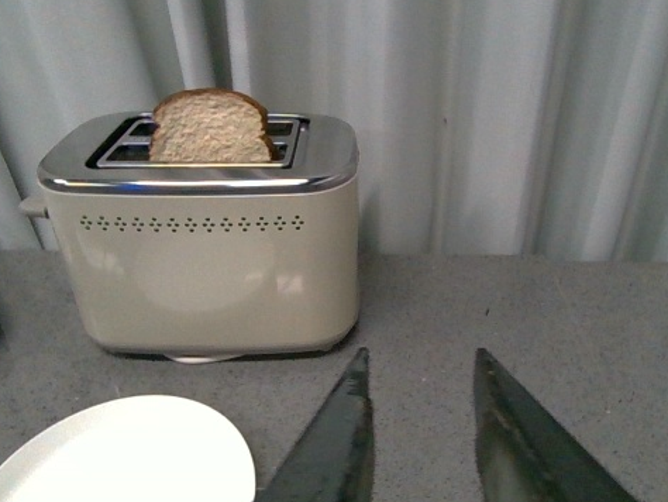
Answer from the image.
### Which is nearer in depth, the spot at pixel (171, 102) or the spot at pixel (656, 72)?
The spot at pixel (171, 102).

### Which is nearer in depth, the spot at pixel (310, 178) or the spot at pixel (391, 86)?
The spot at pixel (310, 178).

### Which is nearer in depth, the spot at pixel (469, 58) or the spot at pixel (589, 416)?
The spot at pixel (589, 416).

### Can you tell how far the spot at pixel (637, 226) is from the camera? Roughly is fine.
66 cm.

